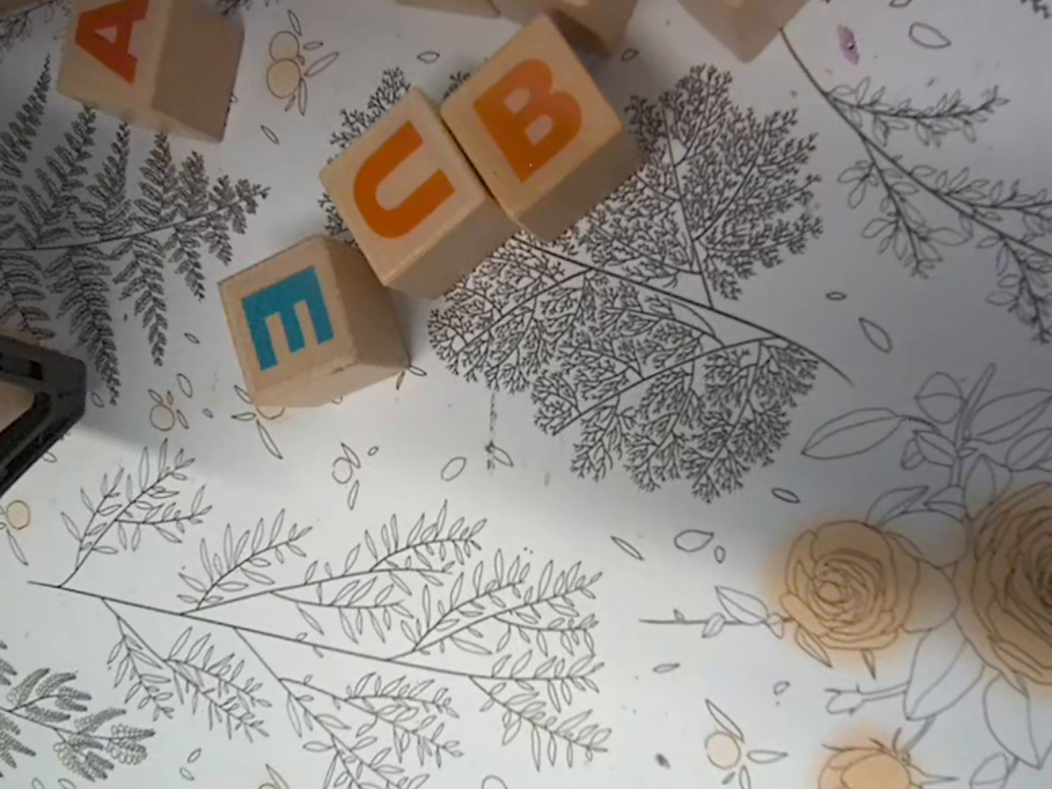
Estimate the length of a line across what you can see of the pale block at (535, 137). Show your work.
Actual size ≈ 2.8 cm
Edges: (482, 175), (599, 92)
Apparent size = √((599 - 482)² + (175 - 92)²) = 143 px
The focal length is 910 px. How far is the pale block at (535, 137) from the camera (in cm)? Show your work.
Depth = focal length × actual size / apparent size = 910 × 2.8 / 143 = 17.8 cm
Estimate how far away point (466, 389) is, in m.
0.224
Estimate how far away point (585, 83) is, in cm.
18.5
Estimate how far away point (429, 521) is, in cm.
22.6
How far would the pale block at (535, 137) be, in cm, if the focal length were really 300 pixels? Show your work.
Depth = focal length × actual size / apparent size = 300 × 2.8 / 143 = 5.9 cm
